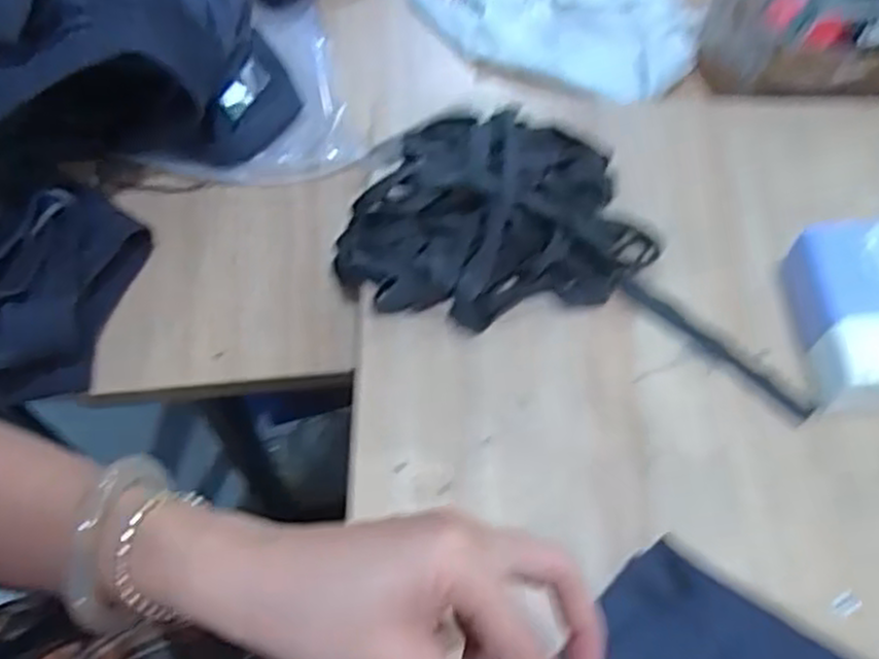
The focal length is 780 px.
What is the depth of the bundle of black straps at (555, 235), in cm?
55.7
